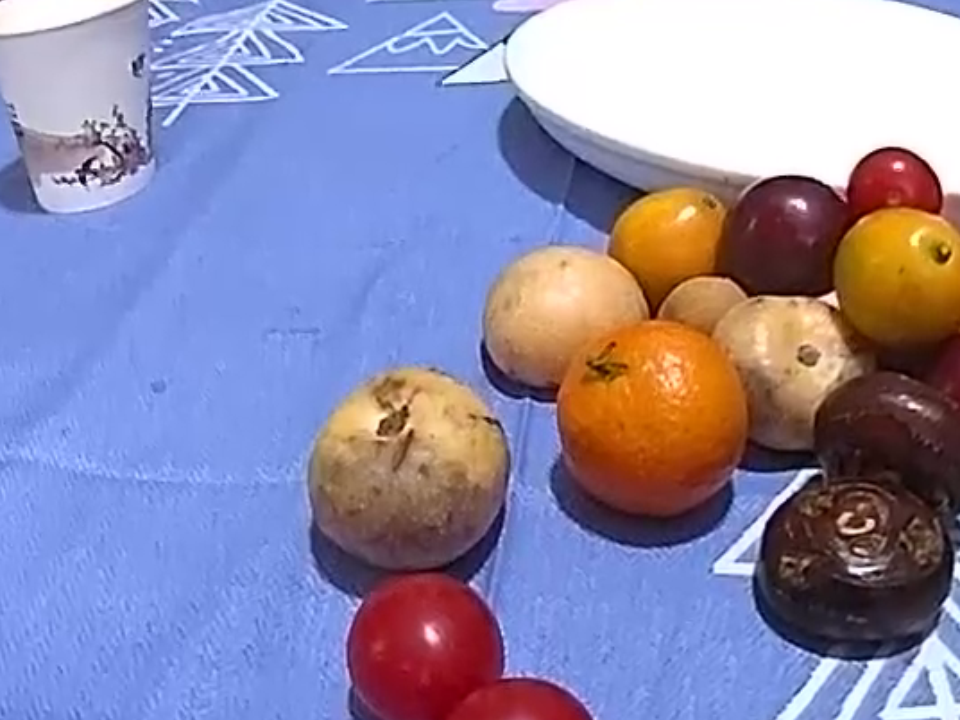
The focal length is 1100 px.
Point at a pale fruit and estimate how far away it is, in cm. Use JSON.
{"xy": [411, 471], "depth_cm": 23.4}
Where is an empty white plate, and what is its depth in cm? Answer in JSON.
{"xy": [822, 92], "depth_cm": 47.7}
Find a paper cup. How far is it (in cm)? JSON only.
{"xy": [70, 92], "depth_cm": 36.3}
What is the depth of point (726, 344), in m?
0.279
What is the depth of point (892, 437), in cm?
24.6
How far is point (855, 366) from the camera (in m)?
0.280
